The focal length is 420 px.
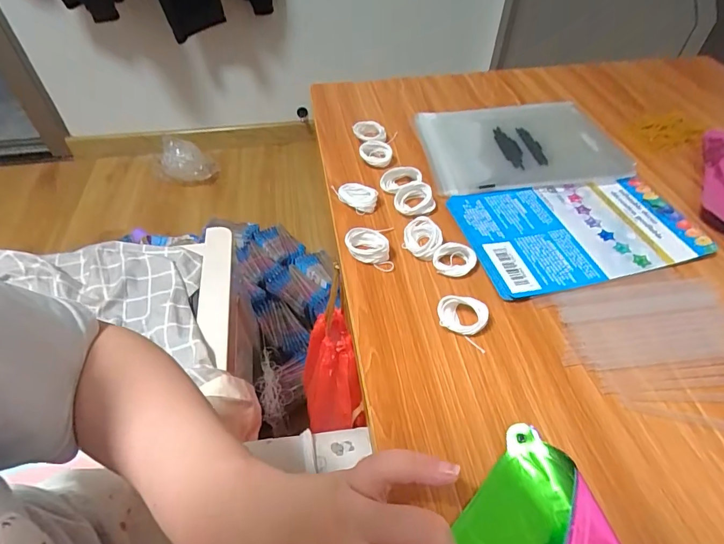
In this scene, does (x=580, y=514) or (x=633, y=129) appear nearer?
(x=580, y=514)

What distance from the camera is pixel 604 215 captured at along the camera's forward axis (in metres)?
0.37

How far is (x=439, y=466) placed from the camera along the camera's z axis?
0.632 ft

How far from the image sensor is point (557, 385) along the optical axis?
268 mm

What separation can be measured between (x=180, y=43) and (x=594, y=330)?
61.82 inches

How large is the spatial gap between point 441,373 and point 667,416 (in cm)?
13.5

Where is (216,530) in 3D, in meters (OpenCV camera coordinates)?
(-0.075, 0.134, 0.219)

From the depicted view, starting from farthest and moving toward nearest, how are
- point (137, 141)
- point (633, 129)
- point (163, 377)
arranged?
point (137, 141) → point (633, 129) → point (163, 377)

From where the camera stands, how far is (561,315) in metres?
0.30

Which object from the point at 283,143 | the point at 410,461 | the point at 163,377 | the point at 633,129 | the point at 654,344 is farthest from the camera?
the point at 283,143

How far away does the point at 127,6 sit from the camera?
121.9cm

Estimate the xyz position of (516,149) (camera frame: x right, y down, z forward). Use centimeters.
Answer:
(15.8, -12.5, 43.4)

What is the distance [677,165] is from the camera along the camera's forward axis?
439 millimetres

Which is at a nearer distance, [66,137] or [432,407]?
[432,407]

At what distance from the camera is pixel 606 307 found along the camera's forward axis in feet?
0.99

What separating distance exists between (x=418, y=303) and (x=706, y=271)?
0.744ft

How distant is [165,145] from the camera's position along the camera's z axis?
1.55 metres

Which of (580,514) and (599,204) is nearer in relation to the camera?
(580,514)

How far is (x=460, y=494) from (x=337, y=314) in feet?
1.32

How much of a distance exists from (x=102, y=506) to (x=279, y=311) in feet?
2.45

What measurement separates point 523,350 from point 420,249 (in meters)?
0.10

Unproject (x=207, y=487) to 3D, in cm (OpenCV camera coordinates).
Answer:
(-8.4, 11.8, 23.2)

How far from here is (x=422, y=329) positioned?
0.29m
